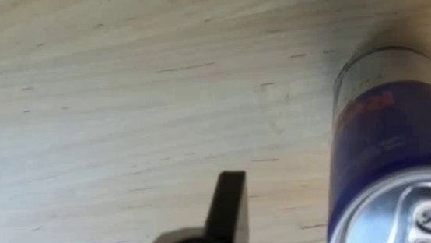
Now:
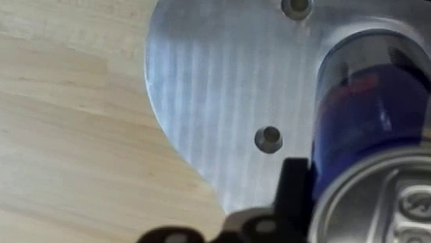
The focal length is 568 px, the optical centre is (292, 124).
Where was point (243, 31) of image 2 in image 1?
out of view
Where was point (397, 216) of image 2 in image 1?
moved
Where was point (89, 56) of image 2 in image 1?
out of view
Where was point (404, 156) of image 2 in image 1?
moved
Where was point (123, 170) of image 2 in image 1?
out of view
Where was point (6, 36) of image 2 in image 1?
out of view
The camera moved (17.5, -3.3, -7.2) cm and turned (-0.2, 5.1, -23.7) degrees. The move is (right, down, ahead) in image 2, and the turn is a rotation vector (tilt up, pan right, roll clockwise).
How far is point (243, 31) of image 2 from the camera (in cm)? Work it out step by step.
Same point in image 1: out of view, so can't triangulate
Depth by eye ~ 27.7 cm
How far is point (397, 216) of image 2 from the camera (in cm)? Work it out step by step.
Same point in image 1: it moved, so can't triangulate
Depth by eye ~ 13.9 cm
